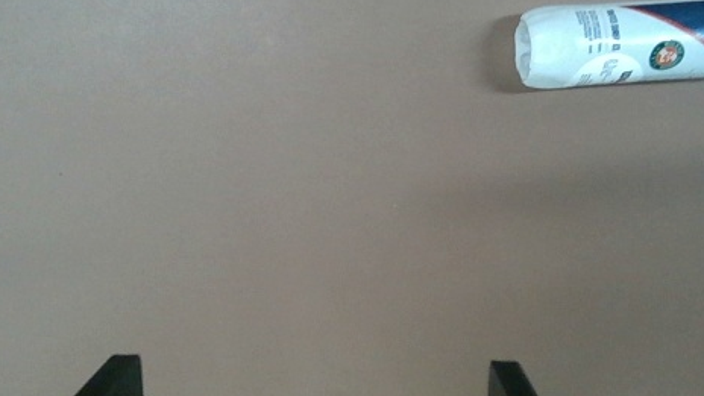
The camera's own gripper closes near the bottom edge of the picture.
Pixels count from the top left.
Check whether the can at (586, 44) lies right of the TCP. Yep
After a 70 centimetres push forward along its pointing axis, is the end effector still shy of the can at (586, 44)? Nope
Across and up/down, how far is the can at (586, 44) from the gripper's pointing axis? 21.2 centimetres to the right / 14.2 centimetres up
